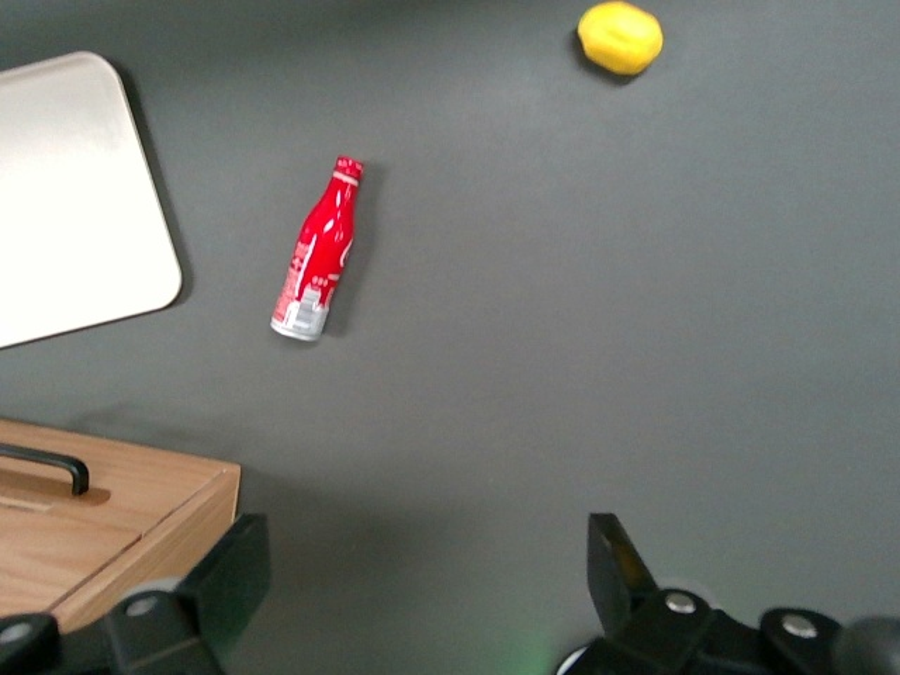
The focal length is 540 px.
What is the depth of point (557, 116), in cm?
56.8
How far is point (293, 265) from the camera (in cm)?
55.4
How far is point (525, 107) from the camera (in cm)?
56.7
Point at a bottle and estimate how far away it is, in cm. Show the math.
Pixel: (326, 232)
Opposite edges: (292, 336), (351, 159)
Span in pixels = sqrt((351 - 292)^2 + (336 - 159)^2) = 187 px
Actual span: about 19.1 cm
Distance = focal length * actual span / span in pixels = 540 * 19.1 / 187 = 55.2 cm
